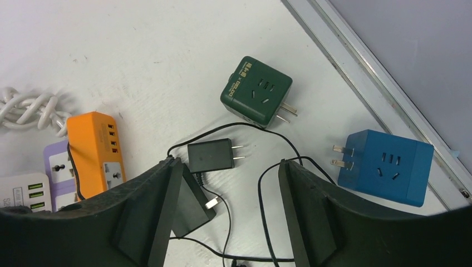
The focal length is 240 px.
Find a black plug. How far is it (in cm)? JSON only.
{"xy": [212, 158], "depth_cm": 27.2}
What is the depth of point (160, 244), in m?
0.110
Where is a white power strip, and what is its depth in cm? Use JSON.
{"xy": [23, 187], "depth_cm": 27.8}
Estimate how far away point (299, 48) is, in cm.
30.1
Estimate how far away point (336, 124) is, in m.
0.285
